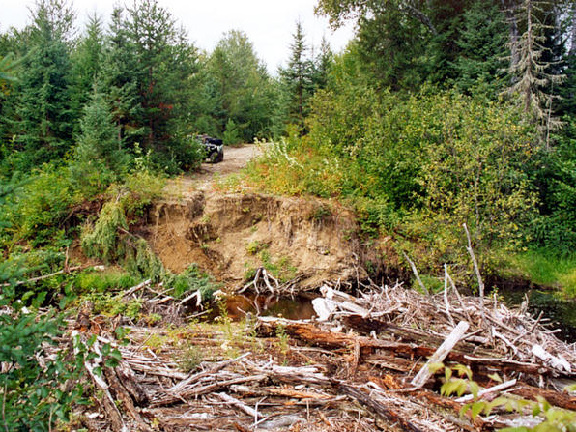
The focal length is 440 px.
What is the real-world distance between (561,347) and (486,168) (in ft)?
20.8

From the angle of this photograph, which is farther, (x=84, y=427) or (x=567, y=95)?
(x=567, y=95)

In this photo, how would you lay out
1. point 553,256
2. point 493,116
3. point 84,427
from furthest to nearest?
point 553,256 > point 493,116 > point 84,427

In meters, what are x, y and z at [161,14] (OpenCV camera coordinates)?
(-4.06, -6.50, 13.86)

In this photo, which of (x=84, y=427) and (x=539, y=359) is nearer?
(x=84, y=427)

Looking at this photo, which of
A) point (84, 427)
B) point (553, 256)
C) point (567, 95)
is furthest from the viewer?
point (567, 95)

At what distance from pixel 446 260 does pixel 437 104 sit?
4578 millimetres

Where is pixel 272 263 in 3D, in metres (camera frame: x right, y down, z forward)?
(-0.43, 1.25, 11.50)

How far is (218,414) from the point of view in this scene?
152 inches

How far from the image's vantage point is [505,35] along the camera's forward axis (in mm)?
15654

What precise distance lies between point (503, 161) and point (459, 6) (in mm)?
11801

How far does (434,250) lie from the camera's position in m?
11.0

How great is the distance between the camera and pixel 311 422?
3.79 m

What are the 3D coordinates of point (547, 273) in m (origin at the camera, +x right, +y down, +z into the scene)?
(7.35, 1.62, 12.62)

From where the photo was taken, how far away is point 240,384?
4.32 meters

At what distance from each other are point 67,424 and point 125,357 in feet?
4.11

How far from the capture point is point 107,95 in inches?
488

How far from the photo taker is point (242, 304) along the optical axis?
32.8ft

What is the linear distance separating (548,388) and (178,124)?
12737 mm

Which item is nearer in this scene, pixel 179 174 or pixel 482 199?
pixel 482 199

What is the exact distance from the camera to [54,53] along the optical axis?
1411 cm

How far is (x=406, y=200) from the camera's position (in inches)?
517

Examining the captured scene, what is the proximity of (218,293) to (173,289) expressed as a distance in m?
1.03
